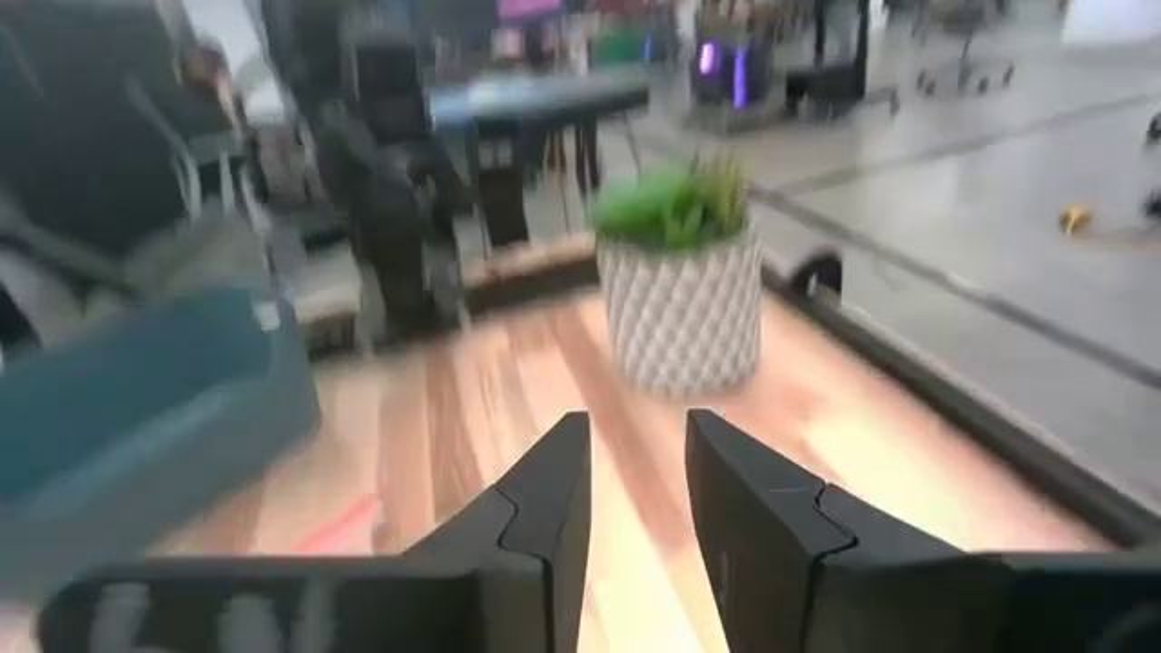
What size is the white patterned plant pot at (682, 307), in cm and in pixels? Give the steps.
Actual size ≈ 12.2 cm
Edges: (609, 320), (759, 309)
Size in pixels = √((759 - 609)² + (320 - 309)²) = 150 px
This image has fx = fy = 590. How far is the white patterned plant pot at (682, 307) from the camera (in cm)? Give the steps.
Depth = focal length × actual size / size in pixels = 590 × 12.2 / 150 = 48.0 cm
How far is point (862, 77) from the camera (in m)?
4.569
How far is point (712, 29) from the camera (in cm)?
487.8
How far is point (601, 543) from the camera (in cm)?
37.4
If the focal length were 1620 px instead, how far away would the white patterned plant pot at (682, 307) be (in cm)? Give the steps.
Depth = focal length × actual size / size in pixels = 1620 × 12.2 / 150 = 131.8 cm
